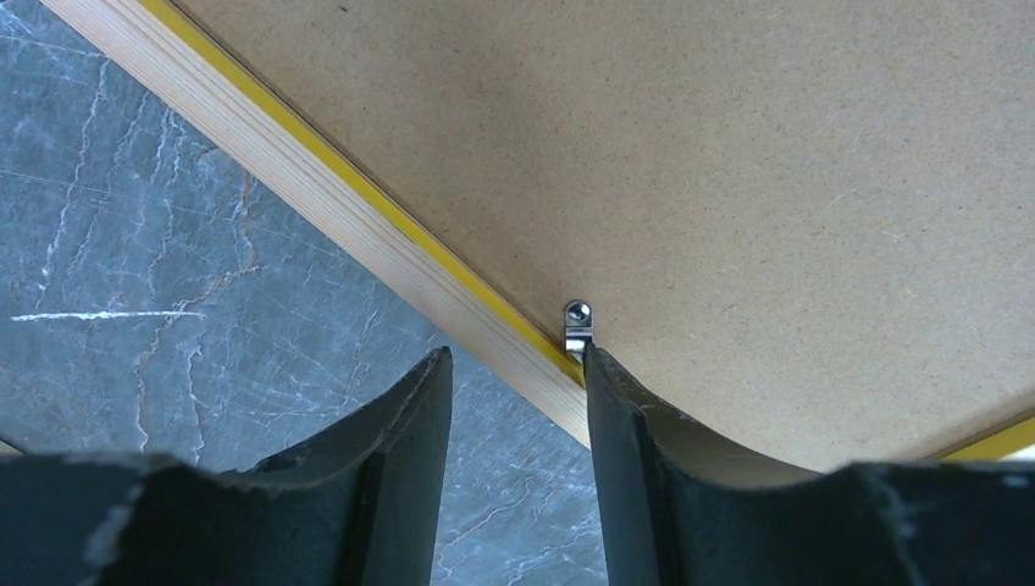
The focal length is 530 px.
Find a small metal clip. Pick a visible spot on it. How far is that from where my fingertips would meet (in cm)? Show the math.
Where the fingertips would meet: pixel (519, 360), depth ≈ 14.9 cm
Small metal clip: pixel (577, 320), depth ≈ 15.7 cm
Forward = object depth - fingertip depth = 15.7 - 14.9 = 0.8 cm
Right of the fingertips ≈ 1.7 cm
Down from the fingertips ≈ -1.1 cm
Total distance = √(forward² + right² + down²) = √(0.8² + 1.7² + (-1.1)²) = 2.2 cm
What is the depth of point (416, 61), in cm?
12.5
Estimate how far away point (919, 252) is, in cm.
14.4
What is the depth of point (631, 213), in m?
0.142
